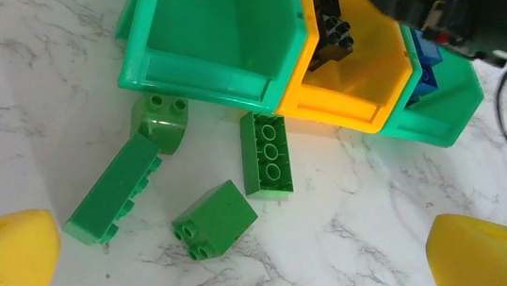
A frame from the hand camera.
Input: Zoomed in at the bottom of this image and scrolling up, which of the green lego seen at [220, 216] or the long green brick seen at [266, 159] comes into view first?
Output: The green lego.
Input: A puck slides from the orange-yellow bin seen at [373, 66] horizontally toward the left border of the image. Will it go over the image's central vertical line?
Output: Yes.
